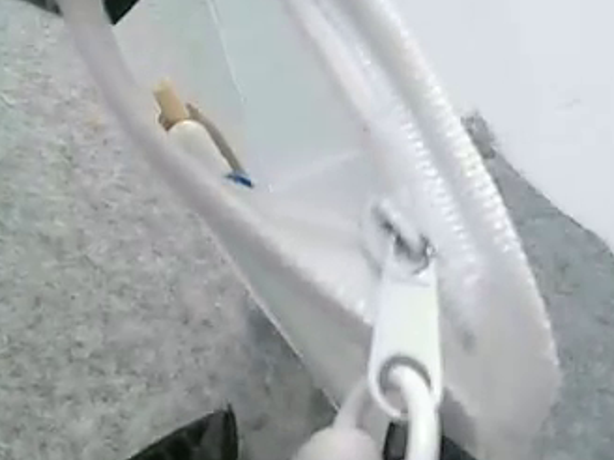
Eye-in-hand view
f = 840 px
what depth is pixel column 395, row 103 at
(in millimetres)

Approx. 139 millimetres.

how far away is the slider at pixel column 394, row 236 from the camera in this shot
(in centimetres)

Approx. 13.3 centimetres.

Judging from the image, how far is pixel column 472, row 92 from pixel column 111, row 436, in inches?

Approx. 12.6 inches.

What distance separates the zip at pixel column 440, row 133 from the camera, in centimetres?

Approx. 13.6 centimetres.

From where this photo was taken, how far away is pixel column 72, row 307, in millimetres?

Approx. 290 millimetres.

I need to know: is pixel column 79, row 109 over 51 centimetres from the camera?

No.

